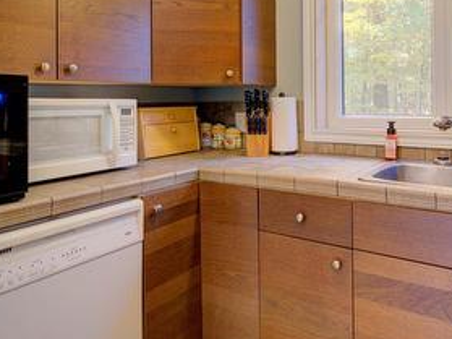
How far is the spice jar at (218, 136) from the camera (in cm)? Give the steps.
Edges: (218, 123), (217, 149)
Real size: about 14.4 cm
Size in pixels = sqrt((218 - 217)^2 + (149 - 123)^2) = 26 px
Focal length: about 410 px
Distance = focal length * real size / size in pixels = 410 * 14.4 / 26 = 227.1 cm
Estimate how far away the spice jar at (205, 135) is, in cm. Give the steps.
Edges: (205, 121), (206, 149)
Real size: about 15.9 cm
Size in pixels = sqrt((206 - 205)^2 + (149 - 121)^2) = 28 px
Distance = focal length * real size / size in pixels = 410 * 15.9 / 28 = 232.8 cm
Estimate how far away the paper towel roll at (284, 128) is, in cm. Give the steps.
Edges: (283, 95), (284, 154)
Real size: about 29.2 cm
Size in pixels = sqrt((284 - 283)^2 + (154 - 95)^2) = 59 px
Distance = focal length * real size / size in pixels = 410 * 29.2 / 59 = 202.9 cm
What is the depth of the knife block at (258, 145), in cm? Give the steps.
Edges: (244, 145), (269, 145)
Real size: about 12.3 cm
Size in pixels = 269 - 244 = 25 px
Distance = focal length * real size / size in pixels = 410 * 12.3 / 25 = 201.7 cm
